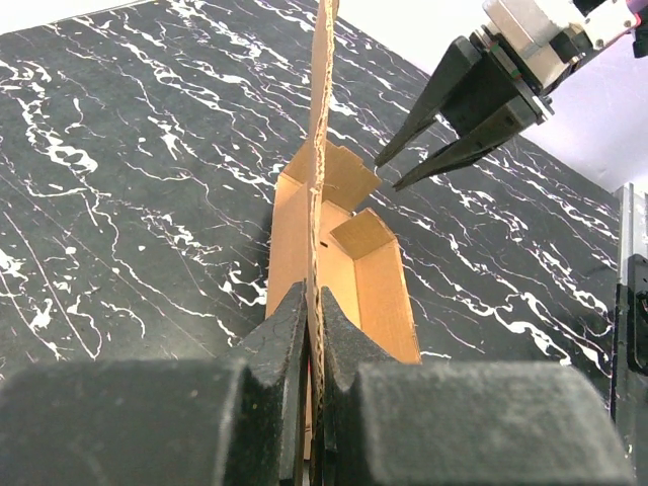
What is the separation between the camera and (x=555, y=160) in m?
0.629

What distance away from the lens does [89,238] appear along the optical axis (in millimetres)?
302

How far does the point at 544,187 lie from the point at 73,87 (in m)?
0.601

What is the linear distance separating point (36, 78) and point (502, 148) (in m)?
0.593

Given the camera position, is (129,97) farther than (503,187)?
No

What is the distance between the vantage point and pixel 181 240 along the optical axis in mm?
327

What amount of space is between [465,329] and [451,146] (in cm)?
16.9

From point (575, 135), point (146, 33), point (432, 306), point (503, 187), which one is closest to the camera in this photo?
point (432, 306)

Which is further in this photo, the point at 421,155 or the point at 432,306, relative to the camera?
the point at 421,155

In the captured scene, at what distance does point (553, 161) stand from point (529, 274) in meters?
0.282

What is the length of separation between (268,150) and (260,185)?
0.056 m

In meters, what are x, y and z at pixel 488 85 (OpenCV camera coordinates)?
(0.121, -0.113, 0.277)

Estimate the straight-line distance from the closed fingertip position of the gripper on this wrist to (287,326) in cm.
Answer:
5.0

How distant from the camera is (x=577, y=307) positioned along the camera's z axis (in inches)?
17.20

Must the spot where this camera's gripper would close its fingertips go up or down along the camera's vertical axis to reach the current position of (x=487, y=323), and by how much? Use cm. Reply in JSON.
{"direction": "down", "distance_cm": 5.6}

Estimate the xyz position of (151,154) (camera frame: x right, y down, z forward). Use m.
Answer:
(-0.155, -0.086, 0.371)

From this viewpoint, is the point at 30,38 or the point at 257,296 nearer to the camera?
the point at 257,296

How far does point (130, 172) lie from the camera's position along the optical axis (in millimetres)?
351

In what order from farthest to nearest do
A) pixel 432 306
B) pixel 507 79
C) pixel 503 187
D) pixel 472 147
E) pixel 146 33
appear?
pixel 503 187
pixel 146 33
pixel 432 306
pixel 472 147
pixel 507 79

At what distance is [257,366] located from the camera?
0.075 m

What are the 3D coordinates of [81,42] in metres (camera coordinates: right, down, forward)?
(-0.260, -0.225, 0.433)

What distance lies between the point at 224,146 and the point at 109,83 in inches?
5.40

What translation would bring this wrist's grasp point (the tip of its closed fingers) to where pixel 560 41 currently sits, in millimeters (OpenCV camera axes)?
(135, -131, 65)

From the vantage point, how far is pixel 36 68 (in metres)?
0.388

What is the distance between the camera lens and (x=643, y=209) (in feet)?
2.060

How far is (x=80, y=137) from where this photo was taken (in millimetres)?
356

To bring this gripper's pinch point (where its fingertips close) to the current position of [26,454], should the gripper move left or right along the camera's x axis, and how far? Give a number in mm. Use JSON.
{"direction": "left", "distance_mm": 20}
